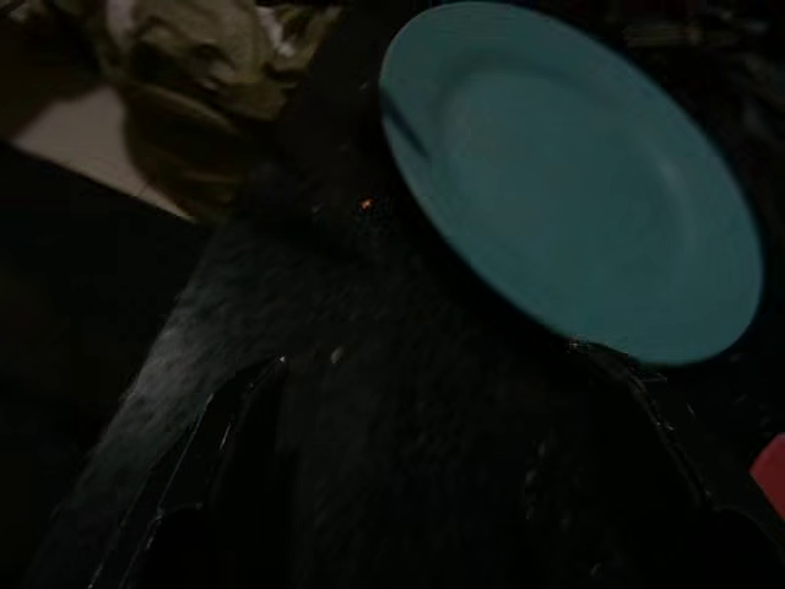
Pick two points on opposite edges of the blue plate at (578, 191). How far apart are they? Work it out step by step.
Physical size ≈ 18.5 cm
Edge pixels: (409, 22), (731, 344)
Apparent size = sqrt((731 - 409)^2 + (344 - 22)^2) = 455 px
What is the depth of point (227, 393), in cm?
8.8
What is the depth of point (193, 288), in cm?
14.6
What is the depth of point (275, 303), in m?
0.152
